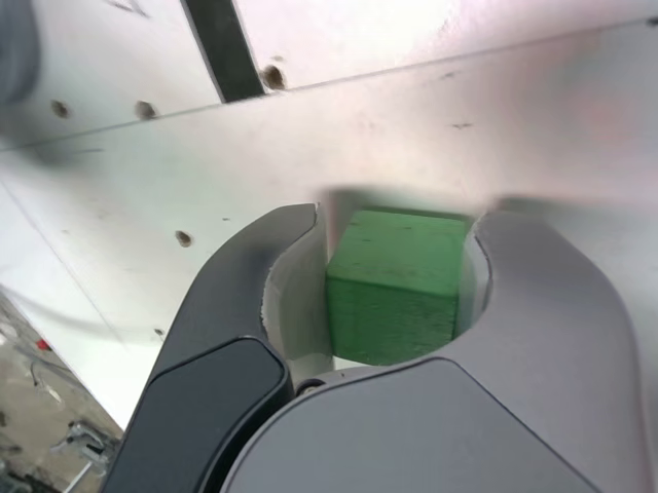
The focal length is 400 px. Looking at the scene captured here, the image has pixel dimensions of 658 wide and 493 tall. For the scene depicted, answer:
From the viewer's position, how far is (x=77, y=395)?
2.360 m

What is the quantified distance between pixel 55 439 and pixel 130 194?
3.509 m

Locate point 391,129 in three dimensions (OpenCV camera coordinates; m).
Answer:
(0.023, -0.041, 0.140)

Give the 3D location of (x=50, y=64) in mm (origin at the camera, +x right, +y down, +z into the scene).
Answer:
(-121, -80, 174)

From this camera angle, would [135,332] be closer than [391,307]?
No

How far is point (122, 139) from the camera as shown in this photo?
18.5cm

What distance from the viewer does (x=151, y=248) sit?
0.226 metres

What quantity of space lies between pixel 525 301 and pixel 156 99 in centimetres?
15.9

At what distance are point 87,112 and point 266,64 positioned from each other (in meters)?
0.098

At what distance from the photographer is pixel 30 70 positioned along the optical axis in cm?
17.4

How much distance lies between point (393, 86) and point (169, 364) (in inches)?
4.23

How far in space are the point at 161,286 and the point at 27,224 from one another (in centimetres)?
10.1

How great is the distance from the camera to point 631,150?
0.118 meters

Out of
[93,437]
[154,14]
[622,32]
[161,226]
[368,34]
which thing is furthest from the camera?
[93,437]

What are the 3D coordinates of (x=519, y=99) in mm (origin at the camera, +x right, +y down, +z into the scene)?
(59, -45, 121)

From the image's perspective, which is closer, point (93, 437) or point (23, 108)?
point (23, 108)

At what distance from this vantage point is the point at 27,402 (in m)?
2.668

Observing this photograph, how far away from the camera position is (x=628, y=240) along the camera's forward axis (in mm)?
134

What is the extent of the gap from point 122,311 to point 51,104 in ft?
0.479

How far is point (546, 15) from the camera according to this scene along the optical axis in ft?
0.352

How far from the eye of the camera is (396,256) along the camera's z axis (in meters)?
0.125

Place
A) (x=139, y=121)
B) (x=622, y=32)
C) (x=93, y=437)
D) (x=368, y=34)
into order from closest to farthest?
(x=622, y=32) < (x=368, y=34) < (x=139, y=121) < (x=93, y=437)

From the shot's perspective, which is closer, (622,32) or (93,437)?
(622,32)
